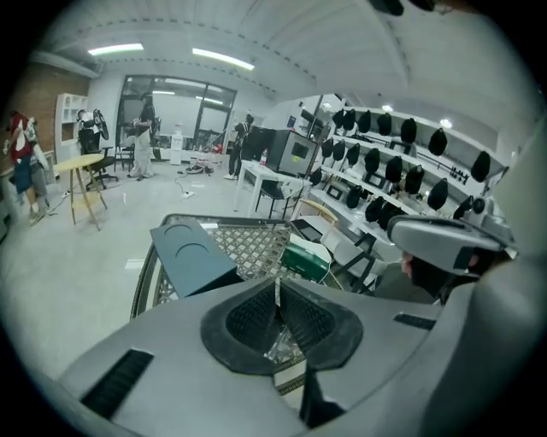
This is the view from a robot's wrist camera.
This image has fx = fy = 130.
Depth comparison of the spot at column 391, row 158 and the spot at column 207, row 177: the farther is the spot at column 207, row 177.
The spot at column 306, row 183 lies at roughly 159.0 cm from the camera.
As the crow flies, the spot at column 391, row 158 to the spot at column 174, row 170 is 399.0 cm.
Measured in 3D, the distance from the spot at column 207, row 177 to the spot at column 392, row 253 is 345.3 cm.
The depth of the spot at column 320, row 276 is 38.9 cm.
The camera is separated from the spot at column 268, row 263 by 44.5 cm.
